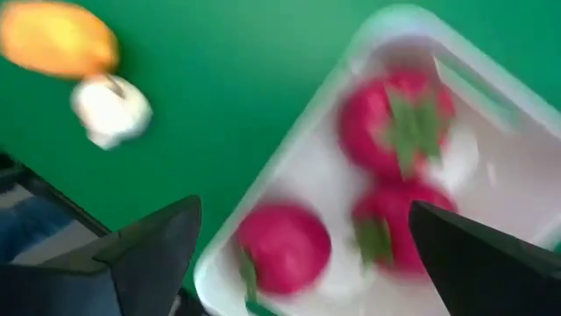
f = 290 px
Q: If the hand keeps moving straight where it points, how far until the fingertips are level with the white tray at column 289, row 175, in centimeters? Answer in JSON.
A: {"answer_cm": 12.0}
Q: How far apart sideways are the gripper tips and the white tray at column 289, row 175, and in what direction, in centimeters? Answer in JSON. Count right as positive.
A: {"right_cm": -0.3}
